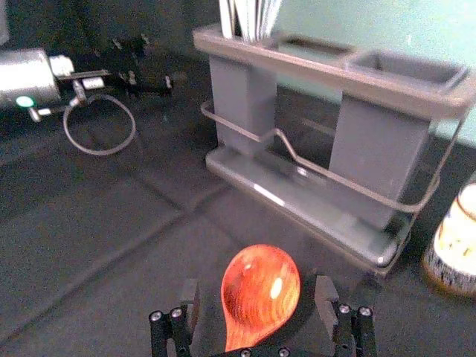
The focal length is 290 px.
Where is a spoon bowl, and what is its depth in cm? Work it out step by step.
Location: (259, 286)
Edge pixels: (256, 245), (265, 337)
Size in the image = sqrt((265 - 256)**2 + (337 - 245)**2) = 92 px
Physical size ~ 6.9 cm
Depth = focal length * physical size / size in the image = 290 * 6.9 / 92 = 21.8 cm
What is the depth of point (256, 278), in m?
0.234
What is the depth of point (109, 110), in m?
0.513
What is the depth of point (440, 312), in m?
0.229
